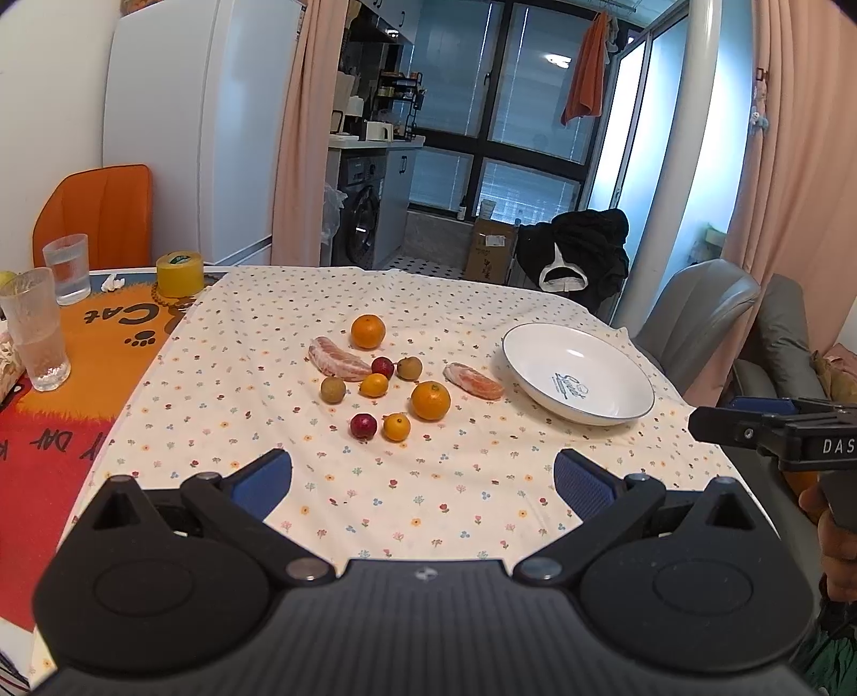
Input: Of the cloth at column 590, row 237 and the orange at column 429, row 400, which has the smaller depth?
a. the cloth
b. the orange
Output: b
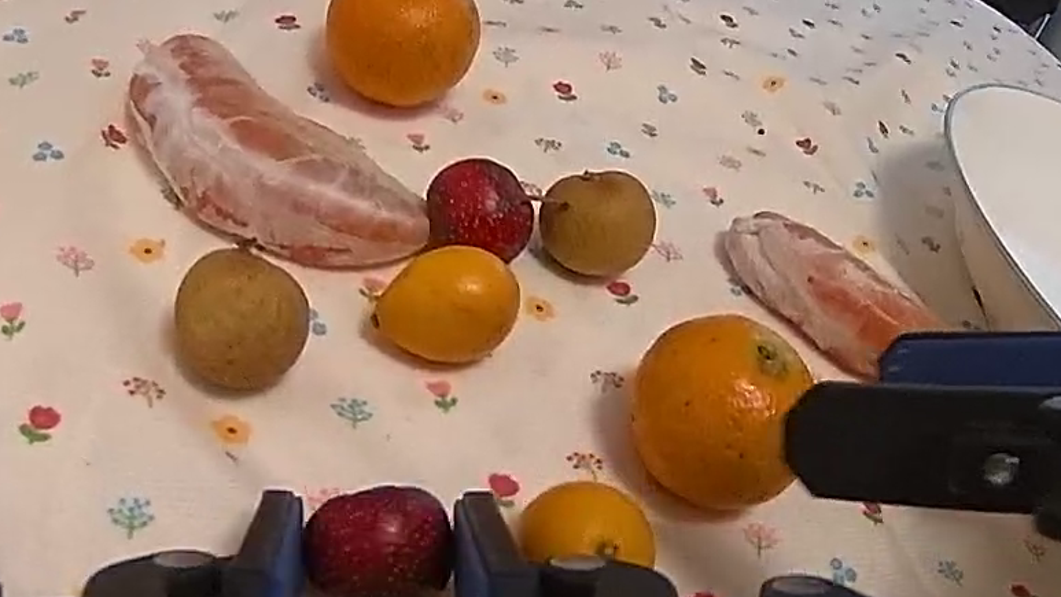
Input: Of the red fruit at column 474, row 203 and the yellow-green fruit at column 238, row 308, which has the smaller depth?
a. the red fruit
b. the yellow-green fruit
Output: b
